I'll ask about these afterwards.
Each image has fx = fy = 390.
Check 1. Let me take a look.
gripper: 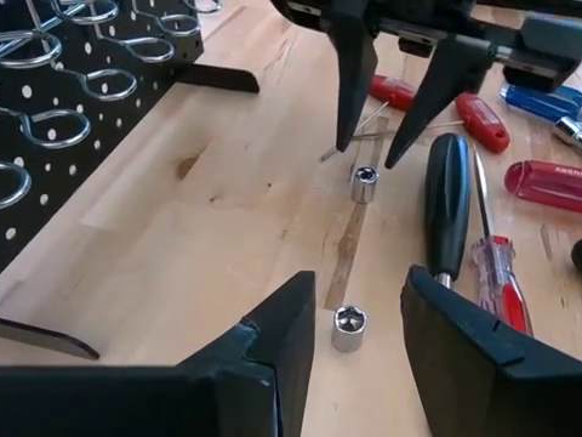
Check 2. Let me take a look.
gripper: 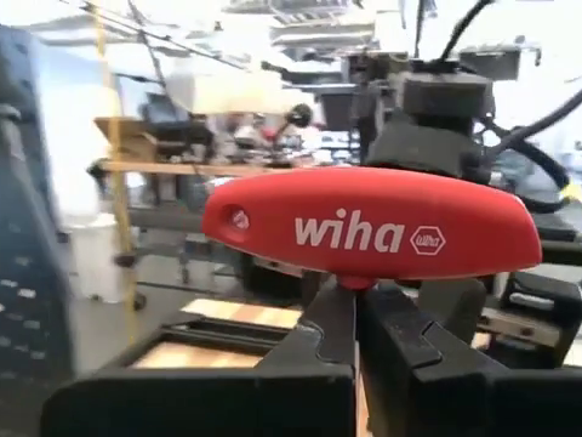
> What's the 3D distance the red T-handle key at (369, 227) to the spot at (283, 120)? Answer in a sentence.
Measured in 3D, the distance from the red T-handle key at (369, 227) to the spot at (283, 120) is 1993 mm.
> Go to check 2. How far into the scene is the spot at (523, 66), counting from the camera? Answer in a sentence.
The camera's distance to the spot at (523, 66) comes out to 4326 mm.
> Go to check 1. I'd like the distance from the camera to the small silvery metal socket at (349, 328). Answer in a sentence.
The depth of the small silvery metal socket at (349, 328) is 184 mm.
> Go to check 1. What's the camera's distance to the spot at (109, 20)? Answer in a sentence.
The image puts the spot at (109, 20) at a depth of 237 mm.
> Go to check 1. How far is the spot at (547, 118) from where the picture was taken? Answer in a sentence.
The estimated depth of the spot at (547, 118) from the camera is 328 mm.
